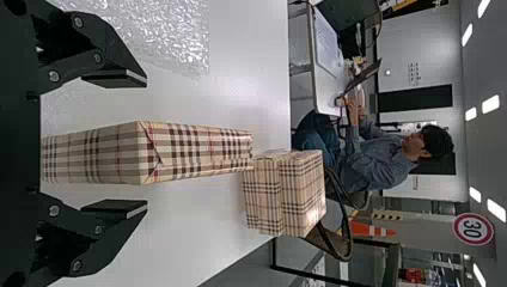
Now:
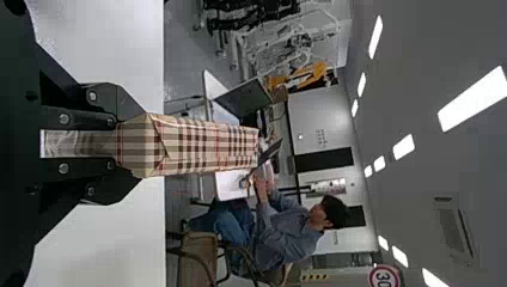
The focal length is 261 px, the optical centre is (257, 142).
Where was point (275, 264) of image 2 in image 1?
[359, 189]
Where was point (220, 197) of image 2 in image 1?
[318, 109]
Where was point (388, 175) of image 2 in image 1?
[497, 118]
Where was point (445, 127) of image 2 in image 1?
out of view
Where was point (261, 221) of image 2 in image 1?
[350, 145]
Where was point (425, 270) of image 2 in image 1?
out of view
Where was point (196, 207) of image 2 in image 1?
hidden
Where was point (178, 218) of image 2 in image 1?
hidden
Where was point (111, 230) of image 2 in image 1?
[255, 93]
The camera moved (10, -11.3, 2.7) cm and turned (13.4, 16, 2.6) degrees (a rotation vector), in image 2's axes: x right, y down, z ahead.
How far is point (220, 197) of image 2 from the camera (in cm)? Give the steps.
In image 1: (318, 109)
Lens distortion: small
Corrected for the turn = (318, 109) rotated by (-13.4, -16, -2.6) degrees = (244, 170)
Shift in y = 170 - 197 = -27 px
Pixels from centre = 170 - 142 = 28 px
Depth = (focal length * move down - pixels from centre * move ahead) / shift = (261 * (-11.3) - 28 * 2.7) / (-27) = (-2949.3 - 75.6) / (-27) = -3024.9 / (-27) = 112.0 cm
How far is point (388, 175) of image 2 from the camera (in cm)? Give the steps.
In image 1: (497, 118)
Lens distortion: small
Corrected for the turn = (497, 118) rotated by (-13.4, -16, -2.6) degrees = (388, 171)
Shift in y = 171 - 175 = -4 px, too small to triangulate
Estimated depth: about 653.8 cm
